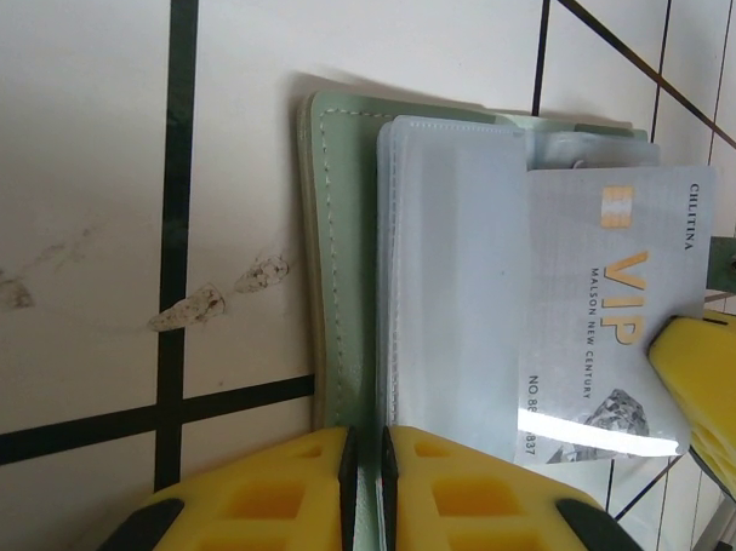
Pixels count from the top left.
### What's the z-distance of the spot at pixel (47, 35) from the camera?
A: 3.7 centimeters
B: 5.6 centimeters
B

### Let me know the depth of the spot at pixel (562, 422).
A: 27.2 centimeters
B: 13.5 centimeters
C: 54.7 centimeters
B

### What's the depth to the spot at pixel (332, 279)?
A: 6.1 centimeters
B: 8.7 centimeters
B

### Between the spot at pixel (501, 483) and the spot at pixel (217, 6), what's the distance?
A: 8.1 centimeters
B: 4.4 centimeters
A

